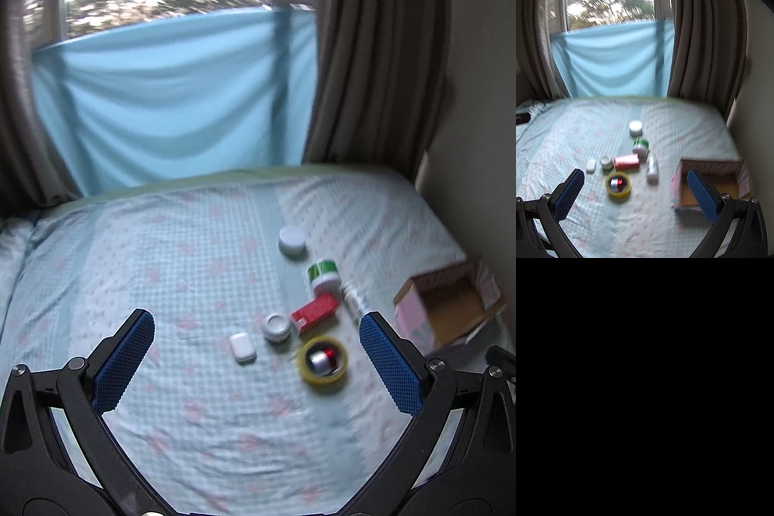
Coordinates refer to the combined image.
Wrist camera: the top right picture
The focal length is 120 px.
The z-distance from the camera to the open cardboard box at <725, 184> is 41.1cm.
From where the picture was taken, the yellow tape roll at <618, 187> is about 39.7cm away.
Measured from the camera, the red box at <626, 161> is 48.3cm away.
Measured from the camera, the white bottle at <652, 168> is 45.4cm away.
